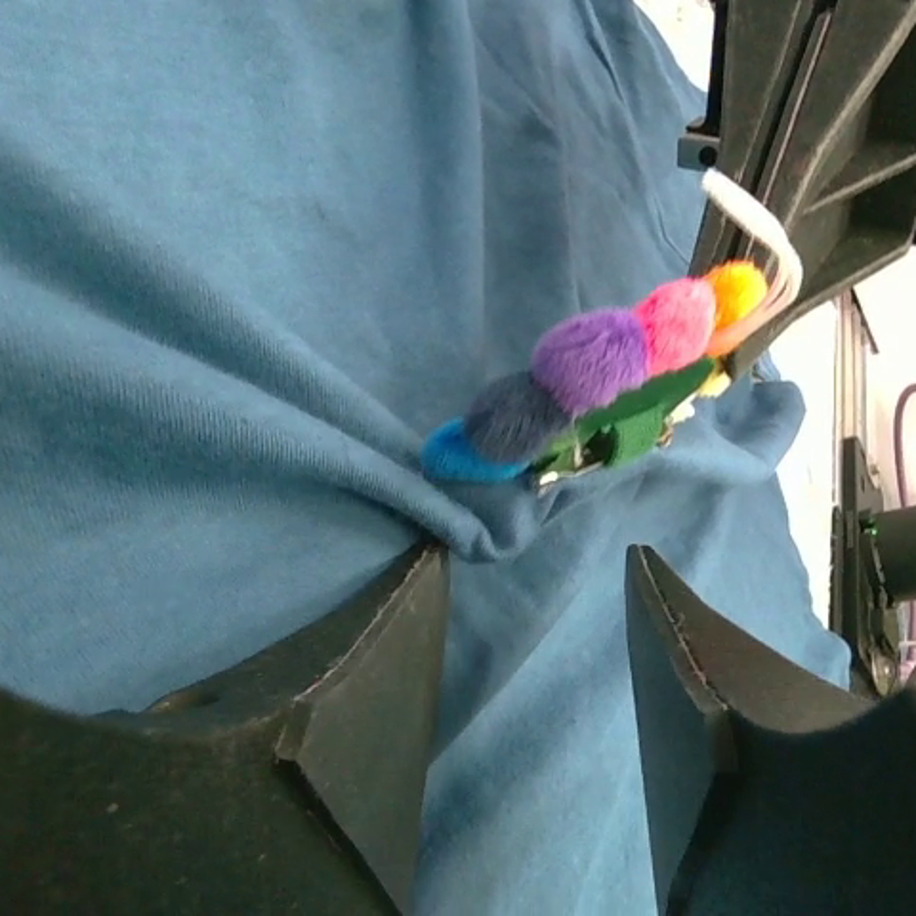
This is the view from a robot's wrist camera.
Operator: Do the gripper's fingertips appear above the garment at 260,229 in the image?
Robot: No
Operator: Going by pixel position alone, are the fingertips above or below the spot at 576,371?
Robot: Below
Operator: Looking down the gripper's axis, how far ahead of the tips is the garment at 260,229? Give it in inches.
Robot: 1.7 in
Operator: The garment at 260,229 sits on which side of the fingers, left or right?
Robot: Left
